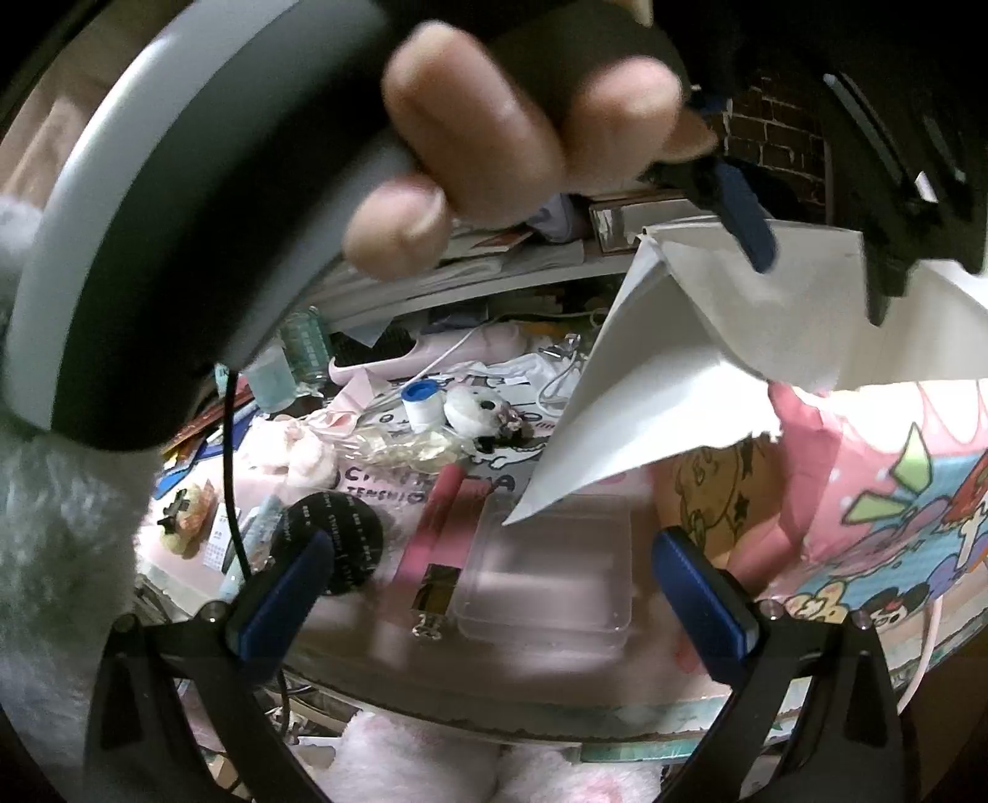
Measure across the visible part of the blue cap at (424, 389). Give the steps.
True size ≈ 2.9 cm
Edge pixels: (401, 395), (439, 386)
Size in the image = √((439 − 401)² + (395 − 386)²) = 39 px
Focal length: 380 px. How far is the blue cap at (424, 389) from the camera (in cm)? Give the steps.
Depth = focal length × true size / size in the image = 380 × 2.9 / 39 = 28.3 cm
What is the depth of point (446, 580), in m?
0.158
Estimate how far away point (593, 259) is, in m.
0.303
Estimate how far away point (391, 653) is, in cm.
14.3
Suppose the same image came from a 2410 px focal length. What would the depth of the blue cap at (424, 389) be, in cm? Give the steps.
Depth = focal length × true size / size in the image = 2410 × 2.9 / 39 = 179.2 cm
